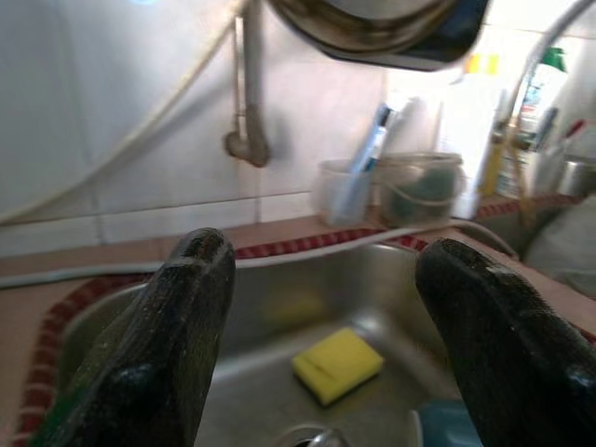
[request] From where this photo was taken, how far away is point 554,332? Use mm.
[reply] Approximately 60 millimeters.
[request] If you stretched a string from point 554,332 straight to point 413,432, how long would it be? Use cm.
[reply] Approximately 34.0 centimeters.
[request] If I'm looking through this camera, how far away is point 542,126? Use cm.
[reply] Approximately 59.9 centimeters.
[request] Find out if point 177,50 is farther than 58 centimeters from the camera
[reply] No.
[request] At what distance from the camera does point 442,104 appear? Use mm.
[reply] Approximately 543 millimeters.
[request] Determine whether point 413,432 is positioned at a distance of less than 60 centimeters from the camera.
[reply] Yes.
